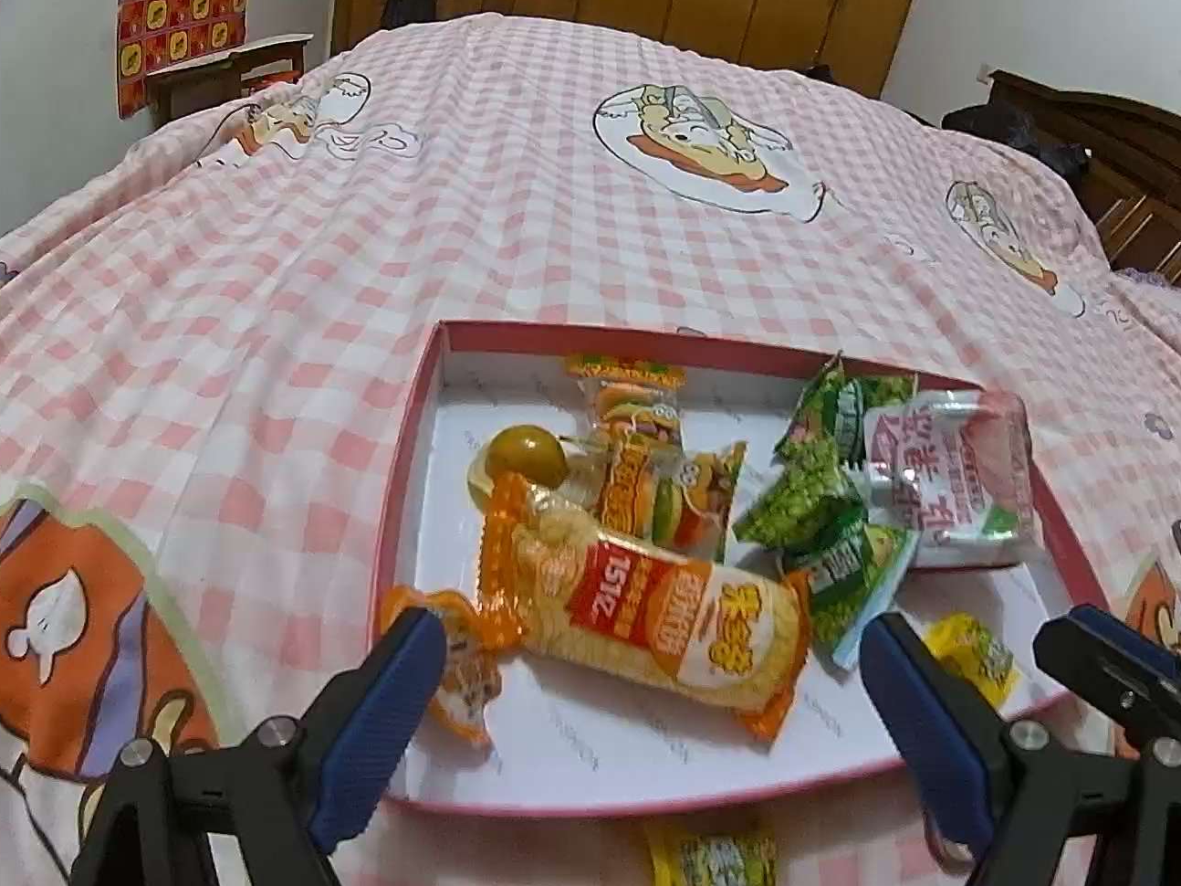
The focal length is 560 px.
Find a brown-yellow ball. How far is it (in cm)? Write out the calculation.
Location: (527, 454)
Opposite edges: (485, 449), (568, 460)
Size in the image = sqrt((568 - 485)^2 + (460 - 449)^2) = 84 px
True size ≈ 2.9 cm
Distance = focal length * true size / size in the image = 560 * 2.9 / 84 = 19.3 cm
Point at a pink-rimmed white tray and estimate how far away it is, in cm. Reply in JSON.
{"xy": [404, 495], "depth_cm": 16.1}
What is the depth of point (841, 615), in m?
0.172
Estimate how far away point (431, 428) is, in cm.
19.9
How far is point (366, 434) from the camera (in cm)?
19.1
